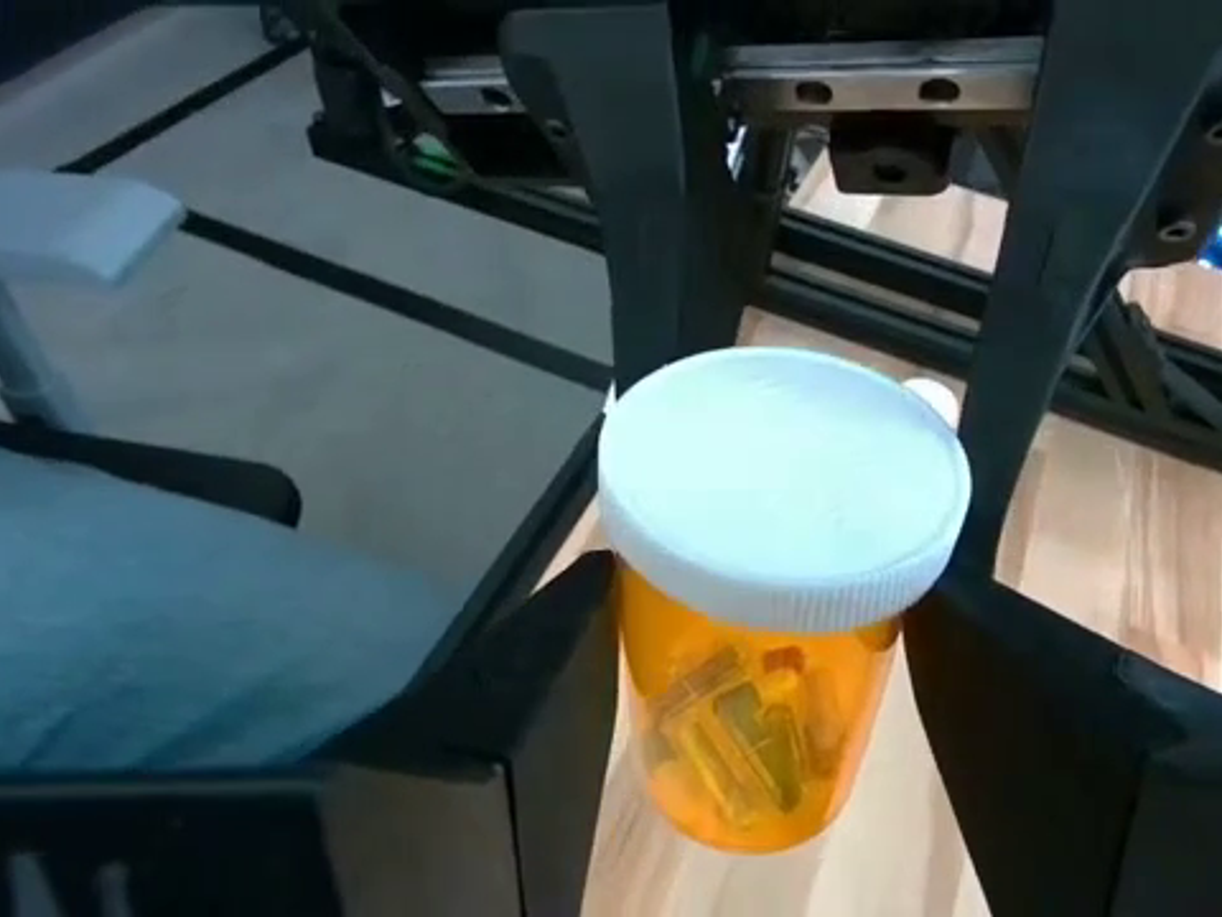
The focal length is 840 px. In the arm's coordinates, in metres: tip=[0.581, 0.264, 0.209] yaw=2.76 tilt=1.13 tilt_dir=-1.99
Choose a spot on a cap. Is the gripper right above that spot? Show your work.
Cap: pixel (782, 485)
Spot straight below the gripper: (781, 593)
Error right in the picture ≈ -0.004 m
Error up in the picture ≈ -0.005 m (as if seen from straight overhead; perspective puts the point's pixel above the landing spot)
Picture right, in the arm's axes = (cos(yaw), sin(yaw)) = (cos(2.76), sin(2.76)) = (-0.928, 0.372)
Picture up, in the arm's axes = (-sin(yaw), cos(yaw)) = (-0.372, -0.928)
Move = error right × picture right + error up × picture up = -0.004 × (-0.928, 0.372) + (-0.005) × (-0.372, -0.928) = (0.006, 0.003) m
New position = tip + move = (0.581, 0.264) + (0.006, 0.003) = (0.587, 0.267) m
Length of the move = √(0.006² + 0.003²) = 0.007 m
Lined up (within 0.02 m)? 0.007 < 0.02, so yes
